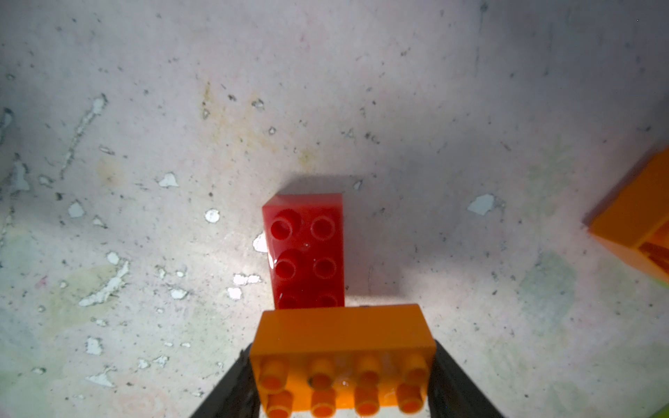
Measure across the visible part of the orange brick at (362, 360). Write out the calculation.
Physical size: about 6.2 cm
Edge pixels: (251, 365), (434, 358)
Size in pixels = sqrt((434 - 251)^2 + (365 - 358)^2) = 183 px
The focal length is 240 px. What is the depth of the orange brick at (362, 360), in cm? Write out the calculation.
Distance = focal length * physical size / size in pixels = 240 * 6.2 / 183 = 8.1 cm
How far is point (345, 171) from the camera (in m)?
0.109
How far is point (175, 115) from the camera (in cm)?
10.2
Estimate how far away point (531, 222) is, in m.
0.116
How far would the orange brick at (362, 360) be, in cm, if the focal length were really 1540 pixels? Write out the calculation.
Distance = focal length * physical size / size in pixels = 1540 * 6.2 / 183 = 52.2 cm
